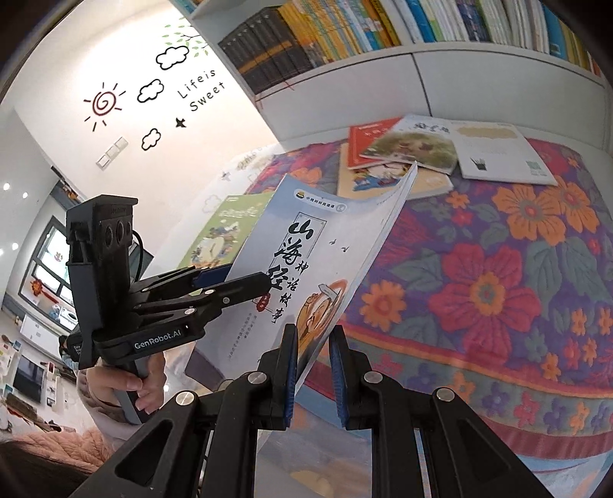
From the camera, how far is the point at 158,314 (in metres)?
0.13

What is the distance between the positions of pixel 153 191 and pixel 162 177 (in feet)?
0.39

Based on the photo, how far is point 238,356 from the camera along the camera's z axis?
0.18 metres

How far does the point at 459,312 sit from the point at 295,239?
0.17 meters

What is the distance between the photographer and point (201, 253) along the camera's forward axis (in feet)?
1.34

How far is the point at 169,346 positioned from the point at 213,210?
1.924 ft

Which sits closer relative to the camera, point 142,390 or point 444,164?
point 142,390

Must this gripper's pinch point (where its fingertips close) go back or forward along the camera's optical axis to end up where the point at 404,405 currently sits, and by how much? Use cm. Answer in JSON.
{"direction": "back", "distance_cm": 6.8}

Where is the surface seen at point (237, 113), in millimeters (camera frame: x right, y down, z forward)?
(-618, -1381, 1652)

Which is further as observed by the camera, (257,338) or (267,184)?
(267,184)

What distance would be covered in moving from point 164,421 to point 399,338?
0.21 m

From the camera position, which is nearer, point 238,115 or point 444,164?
point 444,164

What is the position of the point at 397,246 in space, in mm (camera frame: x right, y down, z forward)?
(106, -30, 267)

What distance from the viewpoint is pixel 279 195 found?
0.717 feet

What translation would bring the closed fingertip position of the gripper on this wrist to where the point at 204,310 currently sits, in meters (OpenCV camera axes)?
(-0.069, -0.011, 0.012)

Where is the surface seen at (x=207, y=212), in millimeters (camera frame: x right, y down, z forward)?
(-305, -177, 648)

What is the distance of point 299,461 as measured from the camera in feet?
0.60

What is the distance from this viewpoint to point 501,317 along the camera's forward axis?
16.5 cm

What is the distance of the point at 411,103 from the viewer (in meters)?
0.41

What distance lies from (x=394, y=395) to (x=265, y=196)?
40.0 centimetres

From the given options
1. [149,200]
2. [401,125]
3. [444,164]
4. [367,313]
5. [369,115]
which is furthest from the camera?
[149,200]

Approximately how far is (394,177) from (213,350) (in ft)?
1.09

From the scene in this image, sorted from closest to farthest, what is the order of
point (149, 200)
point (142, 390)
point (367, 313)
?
point (142, 390)
point (367, 313)
point (149, 200)

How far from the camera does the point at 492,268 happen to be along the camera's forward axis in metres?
0.19

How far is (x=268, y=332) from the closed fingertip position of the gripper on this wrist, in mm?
66

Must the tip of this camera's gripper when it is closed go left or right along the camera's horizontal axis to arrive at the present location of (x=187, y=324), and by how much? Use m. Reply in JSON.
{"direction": "left", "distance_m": 0.074}

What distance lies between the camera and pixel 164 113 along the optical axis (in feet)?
3.90
